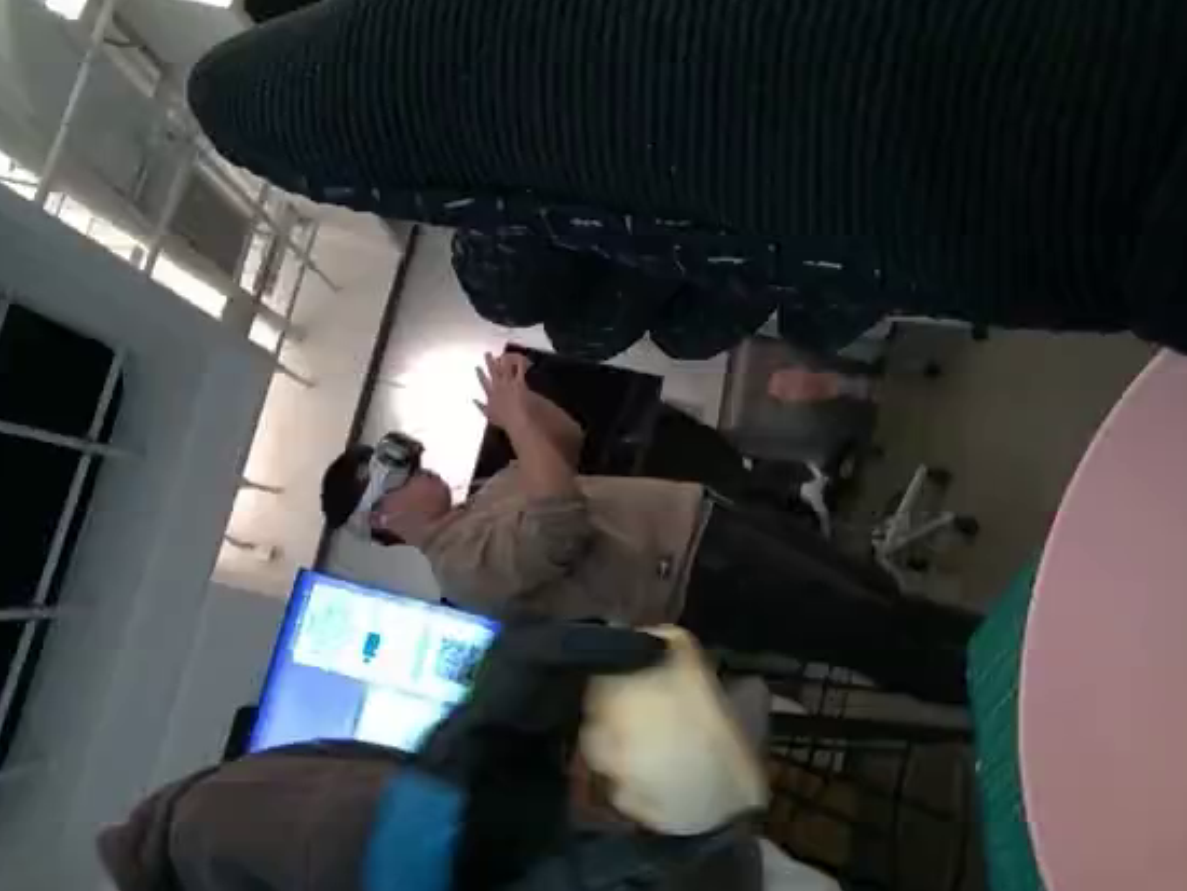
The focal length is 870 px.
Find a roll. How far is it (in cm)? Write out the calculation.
Position in the image: (652, 758)
Opposite edges: (626, 676), (712, 828)
Size in the image = √((712 − 626)² + (828 − 676)²) = 175 px
True size ≈ 5.2 cm
Depth = focal length × true size / size in the image = 870 × 5.2 / 175 = 25.9 cm
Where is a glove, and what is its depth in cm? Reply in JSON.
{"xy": [812, 117], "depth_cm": 6.9}
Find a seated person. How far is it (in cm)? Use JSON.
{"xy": [551, 540], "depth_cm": 126.4}
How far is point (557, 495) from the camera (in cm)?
128.3
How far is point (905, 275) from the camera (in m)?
0.071
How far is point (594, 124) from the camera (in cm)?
7.5
